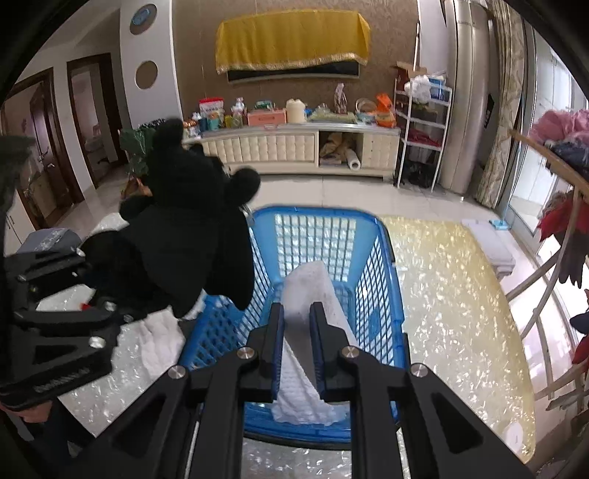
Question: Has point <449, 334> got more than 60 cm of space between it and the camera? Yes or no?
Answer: No

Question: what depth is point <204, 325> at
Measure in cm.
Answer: 17.9

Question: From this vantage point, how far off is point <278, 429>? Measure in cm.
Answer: 11.4

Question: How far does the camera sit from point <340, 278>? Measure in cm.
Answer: 35.6

